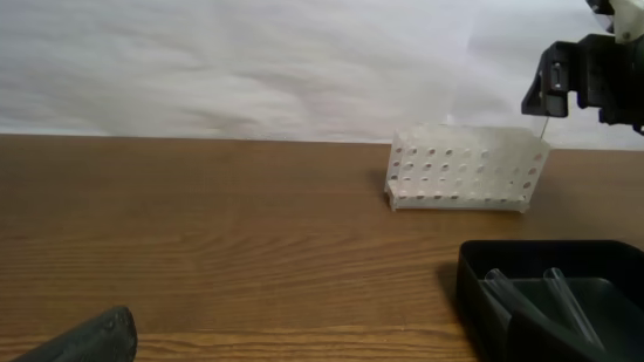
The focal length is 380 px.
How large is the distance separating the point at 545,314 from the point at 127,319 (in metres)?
0.353

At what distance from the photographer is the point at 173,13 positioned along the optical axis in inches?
20.78

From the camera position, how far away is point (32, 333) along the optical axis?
283mm

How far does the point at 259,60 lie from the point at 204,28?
0.087 m

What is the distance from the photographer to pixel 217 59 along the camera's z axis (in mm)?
563

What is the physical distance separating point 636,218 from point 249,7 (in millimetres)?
590

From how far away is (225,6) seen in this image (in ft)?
1.734

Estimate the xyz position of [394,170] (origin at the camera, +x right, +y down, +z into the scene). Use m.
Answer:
(0.087, -0.012, 0.461)

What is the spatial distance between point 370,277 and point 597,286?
22.5 centimetres

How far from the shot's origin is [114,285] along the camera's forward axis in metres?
0.331

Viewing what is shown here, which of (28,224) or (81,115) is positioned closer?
(28,224)

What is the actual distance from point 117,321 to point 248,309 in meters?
0.242

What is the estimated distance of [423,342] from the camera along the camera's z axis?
302mm

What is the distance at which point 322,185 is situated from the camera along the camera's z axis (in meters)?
0.514

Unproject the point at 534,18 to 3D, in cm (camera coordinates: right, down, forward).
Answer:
(32.1, -24.6, 58.0)

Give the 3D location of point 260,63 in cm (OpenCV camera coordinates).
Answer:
(-9.2, -17.5, 57.1)

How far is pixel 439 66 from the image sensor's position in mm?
601

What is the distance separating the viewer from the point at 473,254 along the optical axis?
1.158 ft

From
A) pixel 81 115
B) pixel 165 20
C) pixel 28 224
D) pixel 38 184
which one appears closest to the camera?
pixel 28 224

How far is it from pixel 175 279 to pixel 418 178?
0.293 m

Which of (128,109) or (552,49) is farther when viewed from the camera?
(128,109)

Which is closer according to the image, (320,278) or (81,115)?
(320,278)

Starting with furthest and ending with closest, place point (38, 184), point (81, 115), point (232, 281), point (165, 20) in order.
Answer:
point (81, 115) > point (165, 20) > point (38, 184) > point (232, 281)
